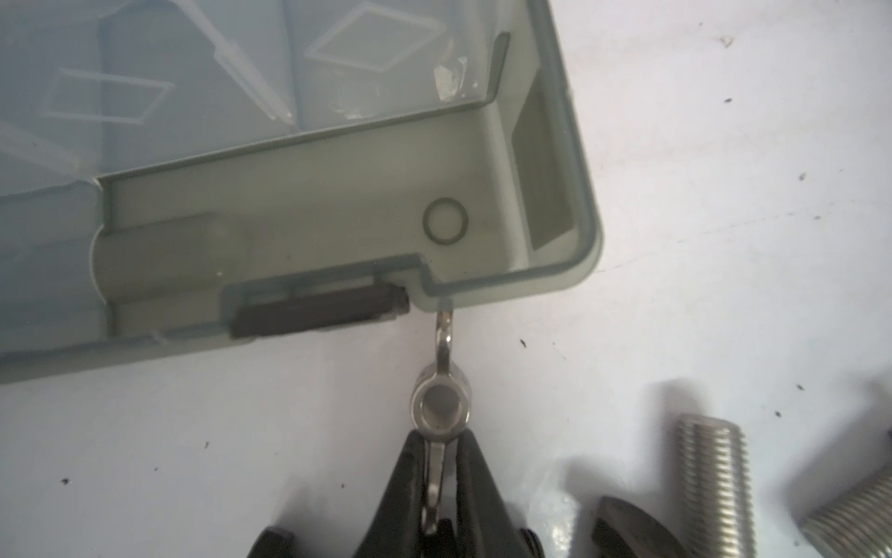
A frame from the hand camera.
Prompt: For someone facing the lens head-on, which arm, left or right, would have to reach across their body to touch the organiser box at (586, 231)? Format: JSON
Response: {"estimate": "right"}

Prompt: Which side of the organiser box at (586, 231) would you tap to send it away from the middle of the picture, left or right? Format: JSON
Response: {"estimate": "left"}

